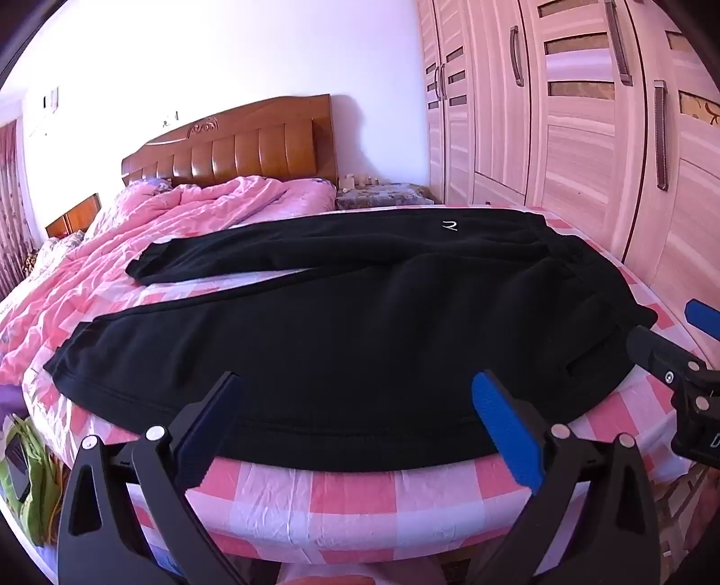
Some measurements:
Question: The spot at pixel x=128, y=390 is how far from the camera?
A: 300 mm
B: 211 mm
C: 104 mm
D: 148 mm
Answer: B

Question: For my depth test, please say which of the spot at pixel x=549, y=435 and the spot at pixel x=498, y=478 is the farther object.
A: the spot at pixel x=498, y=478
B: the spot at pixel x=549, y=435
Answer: A

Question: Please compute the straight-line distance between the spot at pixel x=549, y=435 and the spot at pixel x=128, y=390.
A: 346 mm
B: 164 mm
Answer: A

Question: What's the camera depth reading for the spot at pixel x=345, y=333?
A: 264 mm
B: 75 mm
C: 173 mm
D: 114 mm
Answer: A

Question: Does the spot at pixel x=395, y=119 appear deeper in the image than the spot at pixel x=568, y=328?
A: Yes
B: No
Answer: A

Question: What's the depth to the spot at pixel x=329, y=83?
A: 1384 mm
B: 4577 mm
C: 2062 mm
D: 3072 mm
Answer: A

